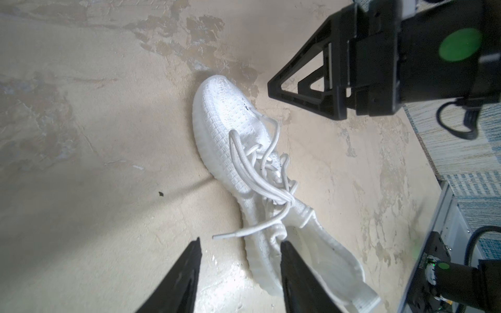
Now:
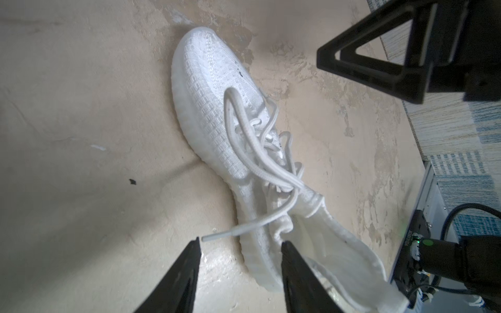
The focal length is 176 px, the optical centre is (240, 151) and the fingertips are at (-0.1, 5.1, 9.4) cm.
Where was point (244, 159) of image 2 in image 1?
[244, 178]
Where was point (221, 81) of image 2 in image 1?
[231, 114]
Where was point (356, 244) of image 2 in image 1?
[341, 250]
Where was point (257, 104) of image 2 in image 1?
[260, 132]
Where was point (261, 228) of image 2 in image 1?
[261, 235]
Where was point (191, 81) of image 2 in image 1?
[207, 117]
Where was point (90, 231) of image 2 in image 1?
[129, 231]
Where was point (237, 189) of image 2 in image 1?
[242, 201]
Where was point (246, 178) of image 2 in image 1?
[249, 193]
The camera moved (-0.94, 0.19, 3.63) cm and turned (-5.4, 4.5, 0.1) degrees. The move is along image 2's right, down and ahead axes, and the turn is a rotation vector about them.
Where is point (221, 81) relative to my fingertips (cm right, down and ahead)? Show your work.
Same point in image 1: (231, 114)
Lens distortion: small, but non-square pixels can throw off triangulation
Estimated depth: about 15.7 cm
Right of the camera: about -1.6 cm
Down from the camera: about -5.8 cm
From the fingertips = (right, down, depth) - fingertips = (-1.6, -5.8, 15.7) - (-0.1, 5.1, 9.4) = (-1.5, -10.9, 6.3) cm
Is that point where the fingertips would close? no
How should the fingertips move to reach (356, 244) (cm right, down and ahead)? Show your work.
Same point in image 1: (341, 250)
Lens distortion: small
With the camera's turn undone = (341, 250) rotated by (5.4, -4.5, -0.1) degrees = (320, 226)
Shift in x = 320 - 356 = -36 px
Pixels from centre = 320 - 240 = 80 px
Depth = (focal length * move right - pixels from centre * move ahead) / shift = (176 * (-0.94) - 80 * 3.63) / (-36) = (-165.44 - 290.4) / (-36) = -455.84 / (-36) = 12.7 cm
Right of the camera: about 8.5 cm
Down from the camera: about 6.3 cm
From the fingertips = (right, down, depth) - fingertips = (8.5, 6.3, 12.7) - (-0.1, 5.1, 9.4) = (8.6, 1.2, 3.3) cm
Is that point where the fingertips would close? no
